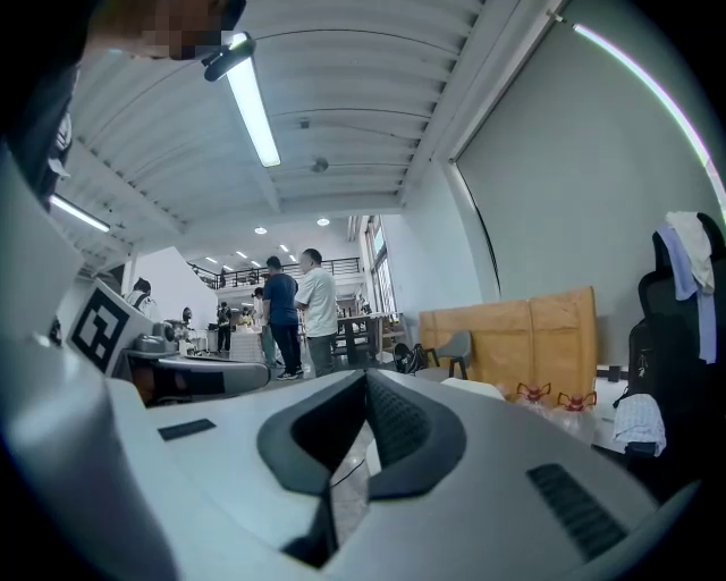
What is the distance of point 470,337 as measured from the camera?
1.348 metres

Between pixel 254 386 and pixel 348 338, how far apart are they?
283.9 centimetres

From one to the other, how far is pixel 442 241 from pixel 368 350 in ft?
7.364

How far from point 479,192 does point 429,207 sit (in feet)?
2.166

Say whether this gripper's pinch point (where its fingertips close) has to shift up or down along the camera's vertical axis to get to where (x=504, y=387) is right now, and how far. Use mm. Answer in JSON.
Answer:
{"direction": "down", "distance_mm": 737}

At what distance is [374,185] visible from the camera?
7.731ft

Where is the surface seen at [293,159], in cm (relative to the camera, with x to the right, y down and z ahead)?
(-81.7, -146.7, 163.2)

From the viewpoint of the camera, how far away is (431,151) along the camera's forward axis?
156.4 cm

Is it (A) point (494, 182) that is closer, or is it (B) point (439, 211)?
(A) point (494, 182)

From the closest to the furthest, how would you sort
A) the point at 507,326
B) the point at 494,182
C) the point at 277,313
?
the point at 507,326 < the point at 494,182 < the point at 277,313

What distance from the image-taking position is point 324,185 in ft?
7.203

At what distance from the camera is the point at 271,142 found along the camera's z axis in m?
1.085

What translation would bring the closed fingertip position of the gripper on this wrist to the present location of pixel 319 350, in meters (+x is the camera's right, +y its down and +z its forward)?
(-0.399, 0.541, 1.375)

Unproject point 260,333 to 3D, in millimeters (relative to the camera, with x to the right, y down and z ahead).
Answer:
(-1890, 873, 2783)

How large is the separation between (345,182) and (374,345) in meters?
2.589

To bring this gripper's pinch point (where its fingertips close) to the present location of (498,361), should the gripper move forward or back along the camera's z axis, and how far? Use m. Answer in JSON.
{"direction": "forward", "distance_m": 0.963}

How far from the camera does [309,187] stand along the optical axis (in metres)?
2.177

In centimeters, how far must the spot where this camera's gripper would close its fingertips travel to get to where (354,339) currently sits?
299.6

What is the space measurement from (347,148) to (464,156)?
1.283m

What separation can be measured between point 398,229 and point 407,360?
7.288ft

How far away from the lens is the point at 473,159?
128.9cm

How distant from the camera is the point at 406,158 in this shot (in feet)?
6.105

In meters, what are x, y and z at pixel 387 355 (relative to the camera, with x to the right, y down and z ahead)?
(0.387, 1.141, 2.628)

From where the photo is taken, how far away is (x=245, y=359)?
8.664 feet

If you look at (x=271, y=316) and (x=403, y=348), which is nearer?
(x=271, y=316)

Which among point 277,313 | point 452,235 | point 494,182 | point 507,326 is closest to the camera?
point 507,326

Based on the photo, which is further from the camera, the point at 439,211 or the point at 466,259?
the point at 439,211
